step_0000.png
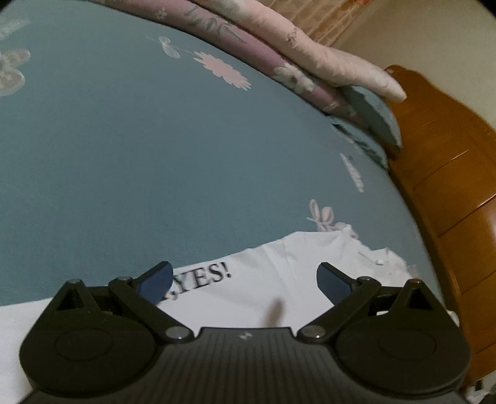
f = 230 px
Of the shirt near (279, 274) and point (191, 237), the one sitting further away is the shirt near (279, 274).
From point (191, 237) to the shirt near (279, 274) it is 8.3 centimetres.
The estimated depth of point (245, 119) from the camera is 34.4 centimetres.
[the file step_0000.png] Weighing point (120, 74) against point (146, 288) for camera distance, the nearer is point (146, 288).
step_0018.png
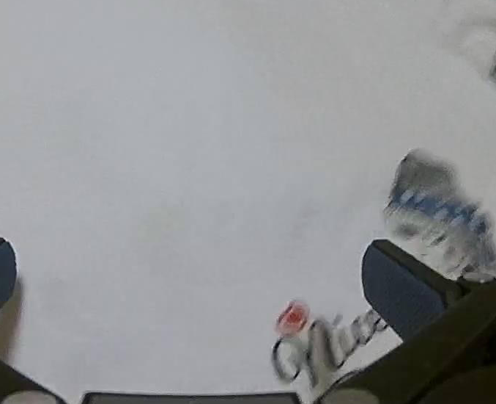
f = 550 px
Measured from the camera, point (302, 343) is 19.7 centimetres away.
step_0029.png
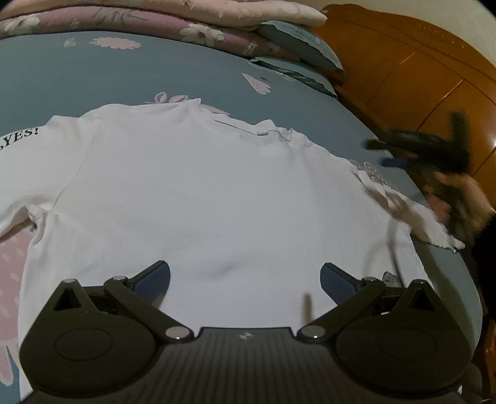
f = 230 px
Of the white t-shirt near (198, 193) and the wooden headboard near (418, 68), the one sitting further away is the wooden headboard.
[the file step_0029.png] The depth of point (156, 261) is 12.8 centimetres.
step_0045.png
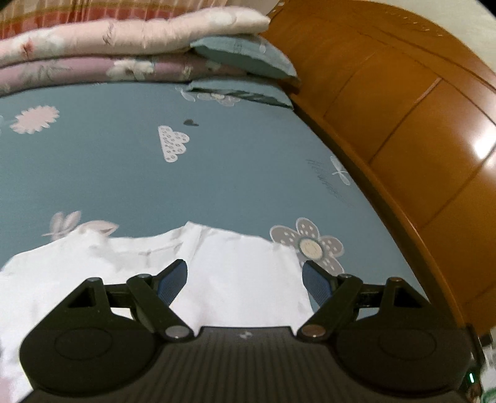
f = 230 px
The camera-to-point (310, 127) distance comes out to 81.2 centimetres.
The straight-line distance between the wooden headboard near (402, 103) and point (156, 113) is 69.7 centimetres.
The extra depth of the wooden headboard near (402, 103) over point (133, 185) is 14.4 centimetres.
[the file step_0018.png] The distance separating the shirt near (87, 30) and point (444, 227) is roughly 19.4 centimetres.
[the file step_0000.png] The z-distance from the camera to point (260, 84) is 53.0 centimetres.
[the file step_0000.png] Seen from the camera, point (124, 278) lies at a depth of 9.1 centimetres.
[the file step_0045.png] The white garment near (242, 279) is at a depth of 32.4 centimetres.
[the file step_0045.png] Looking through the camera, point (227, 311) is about 28.1 centimetres away.
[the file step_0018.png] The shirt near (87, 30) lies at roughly 21.7 centimetres from the camera.
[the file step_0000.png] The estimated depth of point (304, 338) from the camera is 5.8 centimetres.
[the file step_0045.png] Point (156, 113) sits 53.2 centimetres from the camera.
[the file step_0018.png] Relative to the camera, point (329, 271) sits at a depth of 21.8 centimetres.
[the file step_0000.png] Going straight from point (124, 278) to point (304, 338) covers 8.0 centimetres.
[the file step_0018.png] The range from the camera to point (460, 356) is 7.9 centimetres.
